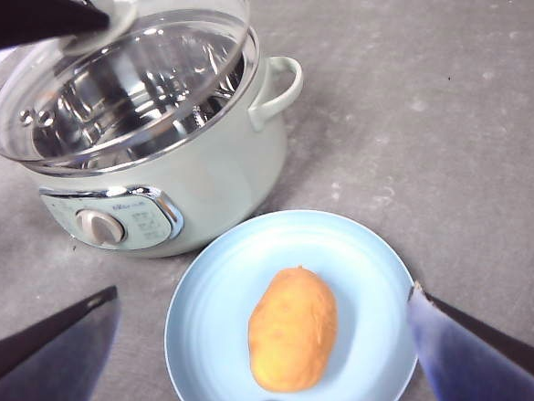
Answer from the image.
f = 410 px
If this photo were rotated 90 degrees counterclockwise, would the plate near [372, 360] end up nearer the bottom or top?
top
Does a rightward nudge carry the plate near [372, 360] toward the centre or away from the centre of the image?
away from the centre
